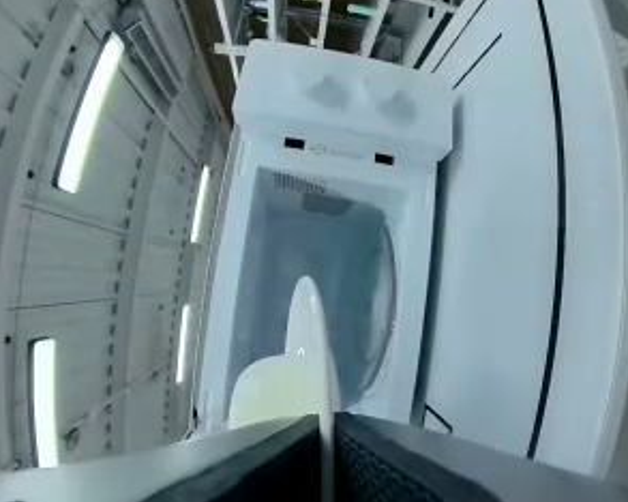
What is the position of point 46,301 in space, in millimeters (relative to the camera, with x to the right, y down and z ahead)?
(-2170, 393, 2194)

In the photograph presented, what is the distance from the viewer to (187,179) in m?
4.593

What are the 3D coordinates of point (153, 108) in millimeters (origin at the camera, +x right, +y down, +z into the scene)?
(-1897, -1679, 3449)

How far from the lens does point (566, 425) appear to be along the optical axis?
5.90 inches

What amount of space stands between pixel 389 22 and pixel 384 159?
10.983 ft

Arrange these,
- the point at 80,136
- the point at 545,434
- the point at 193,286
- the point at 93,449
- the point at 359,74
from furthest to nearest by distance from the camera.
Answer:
the point at 193,286, the point at 93,449, the point at 80,136, the point at 359,74, the point at 545,434

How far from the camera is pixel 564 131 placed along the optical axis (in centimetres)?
18.8

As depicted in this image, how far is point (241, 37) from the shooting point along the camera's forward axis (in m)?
2.817

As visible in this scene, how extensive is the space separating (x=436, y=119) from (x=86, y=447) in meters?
4.076

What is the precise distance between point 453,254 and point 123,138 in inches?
144.13

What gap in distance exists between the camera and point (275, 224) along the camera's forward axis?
59.5 cm

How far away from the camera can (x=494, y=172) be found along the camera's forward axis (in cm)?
27.7

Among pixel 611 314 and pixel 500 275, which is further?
pixel 500 275

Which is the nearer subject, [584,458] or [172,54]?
[584,458]

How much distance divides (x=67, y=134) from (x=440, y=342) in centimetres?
246.4

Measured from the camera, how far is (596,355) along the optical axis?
0.143 meters

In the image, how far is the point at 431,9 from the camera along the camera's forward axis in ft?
7.392

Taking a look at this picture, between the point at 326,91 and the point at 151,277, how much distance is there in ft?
14.345

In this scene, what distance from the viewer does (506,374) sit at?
0.713ft

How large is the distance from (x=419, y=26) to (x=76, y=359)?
4.427 meters

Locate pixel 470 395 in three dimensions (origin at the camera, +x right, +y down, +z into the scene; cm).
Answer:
(14.0, 13.1, 25.8)

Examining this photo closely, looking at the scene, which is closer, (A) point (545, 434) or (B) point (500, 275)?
(A) point (545, 434)

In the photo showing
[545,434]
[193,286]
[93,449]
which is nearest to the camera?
[545,434]
